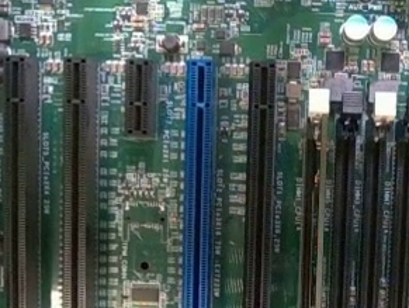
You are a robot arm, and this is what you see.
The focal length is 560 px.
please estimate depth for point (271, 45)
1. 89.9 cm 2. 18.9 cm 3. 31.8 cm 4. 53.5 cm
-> 2.
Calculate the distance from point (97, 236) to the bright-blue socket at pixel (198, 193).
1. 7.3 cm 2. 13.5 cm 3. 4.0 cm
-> 3.
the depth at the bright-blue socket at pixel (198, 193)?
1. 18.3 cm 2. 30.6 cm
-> 1.
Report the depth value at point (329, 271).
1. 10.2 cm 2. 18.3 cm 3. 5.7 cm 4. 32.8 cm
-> 2.
